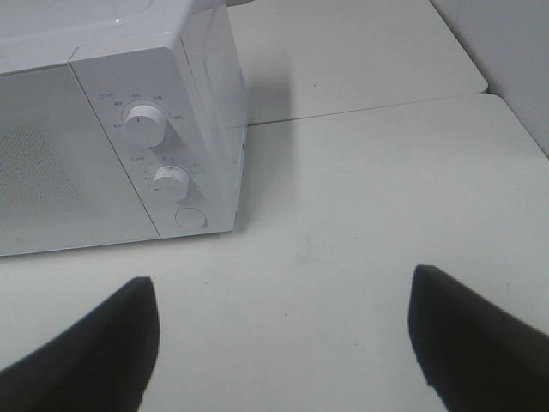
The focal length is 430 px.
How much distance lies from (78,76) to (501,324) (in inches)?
15.09

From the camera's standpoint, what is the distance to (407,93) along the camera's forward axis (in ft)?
2.318

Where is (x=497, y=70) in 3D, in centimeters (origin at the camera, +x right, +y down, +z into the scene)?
(33.4, -18.0, 65.2)

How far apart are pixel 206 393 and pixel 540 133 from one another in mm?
497

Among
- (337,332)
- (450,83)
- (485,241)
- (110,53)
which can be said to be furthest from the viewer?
(450,83)

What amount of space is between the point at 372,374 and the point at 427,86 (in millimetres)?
501

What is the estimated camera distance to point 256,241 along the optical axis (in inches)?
20.27

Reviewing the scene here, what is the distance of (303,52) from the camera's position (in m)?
0.857

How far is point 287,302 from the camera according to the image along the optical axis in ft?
1.472

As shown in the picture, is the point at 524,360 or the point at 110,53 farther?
the point at 110,53

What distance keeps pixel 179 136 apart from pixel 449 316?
14.09 inches

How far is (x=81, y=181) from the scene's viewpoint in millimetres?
464

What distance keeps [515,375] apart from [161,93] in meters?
0.364

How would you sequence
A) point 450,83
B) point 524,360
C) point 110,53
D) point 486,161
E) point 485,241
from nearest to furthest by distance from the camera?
point 524,360 < point 110,53 < point 485,241 < point 486,161 < point 450,83

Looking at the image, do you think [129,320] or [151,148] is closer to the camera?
[129,320]

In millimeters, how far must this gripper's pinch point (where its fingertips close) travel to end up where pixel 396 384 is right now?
308

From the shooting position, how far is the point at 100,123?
413 mm

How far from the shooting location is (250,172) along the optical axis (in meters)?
0.611

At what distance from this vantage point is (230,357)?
0.412 m

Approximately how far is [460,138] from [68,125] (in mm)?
500

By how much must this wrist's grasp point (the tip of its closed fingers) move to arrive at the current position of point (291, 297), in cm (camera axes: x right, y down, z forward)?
(1.7, 8.2, 33.2)

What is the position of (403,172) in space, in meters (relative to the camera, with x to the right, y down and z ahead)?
(0.172, -0.024, 0.574)

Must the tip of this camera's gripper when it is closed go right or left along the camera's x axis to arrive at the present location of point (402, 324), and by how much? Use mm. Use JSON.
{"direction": "right", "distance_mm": 35}

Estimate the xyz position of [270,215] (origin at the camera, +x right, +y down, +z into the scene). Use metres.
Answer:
(-0.005, 0.033, 0.544)

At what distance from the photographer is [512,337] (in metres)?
0.087

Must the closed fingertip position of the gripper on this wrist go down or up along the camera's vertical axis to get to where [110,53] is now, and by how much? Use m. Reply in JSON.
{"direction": "up", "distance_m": 0.146}

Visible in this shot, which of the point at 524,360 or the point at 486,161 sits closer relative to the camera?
the point at 524,360
